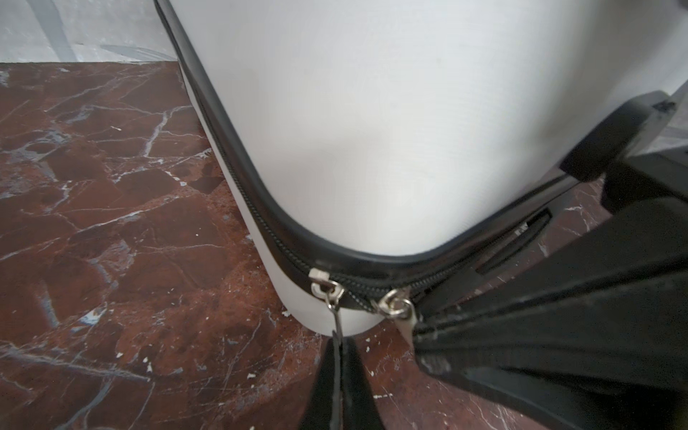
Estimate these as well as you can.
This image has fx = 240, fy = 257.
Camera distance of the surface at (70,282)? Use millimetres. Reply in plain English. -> The camera sees the surface at (70,282) at a depth of 168 mm.
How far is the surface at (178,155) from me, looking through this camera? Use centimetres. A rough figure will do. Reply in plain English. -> The camera is separated from the surface at (178,155) by 26 cm.
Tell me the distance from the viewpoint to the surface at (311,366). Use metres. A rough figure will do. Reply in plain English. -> The depth of the surface at (311,366) is 0.17 m.
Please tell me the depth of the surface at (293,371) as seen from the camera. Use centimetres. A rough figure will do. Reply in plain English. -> The surface at (293,371) is at a depth of 16 cm.
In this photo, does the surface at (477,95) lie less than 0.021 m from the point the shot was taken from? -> nope
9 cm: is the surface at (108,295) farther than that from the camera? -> yep
